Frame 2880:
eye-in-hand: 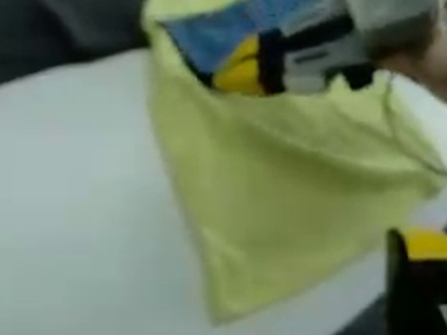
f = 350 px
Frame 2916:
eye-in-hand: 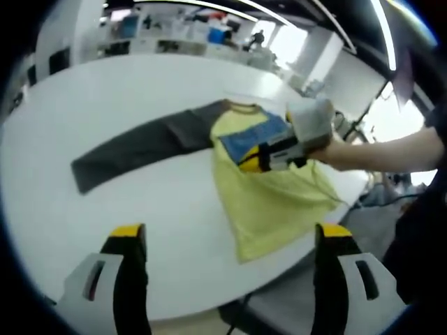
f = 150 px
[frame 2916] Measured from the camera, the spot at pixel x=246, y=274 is 181 mm away.
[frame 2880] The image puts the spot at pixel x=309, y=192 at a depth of 292 mm.
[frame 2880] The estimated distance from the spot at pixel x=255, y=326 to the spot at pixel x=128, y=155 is 150 mm.
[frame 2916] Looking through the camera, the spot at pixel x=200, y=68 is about 655 mm away.
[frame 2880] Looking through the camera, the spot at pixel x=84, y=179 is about 220 mm away.
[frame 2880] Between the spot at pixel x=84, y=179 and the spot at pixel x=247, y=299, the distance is 136 mm.
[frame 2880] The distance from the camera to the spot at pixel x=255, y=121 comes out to 295 mm.
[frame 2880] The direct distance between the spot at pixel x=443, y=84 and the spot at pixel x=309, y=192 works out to 139 mm.
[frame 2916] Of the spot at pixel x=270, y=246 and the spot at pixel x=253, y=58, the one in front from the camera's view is the spot at pixel x=270, y=246.
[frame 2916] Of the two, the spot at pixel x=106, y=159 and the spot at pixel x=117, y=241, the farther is the spot at pixel x=106, y=159.
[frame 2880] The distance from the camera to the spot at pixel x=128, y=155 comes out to 242 mm.
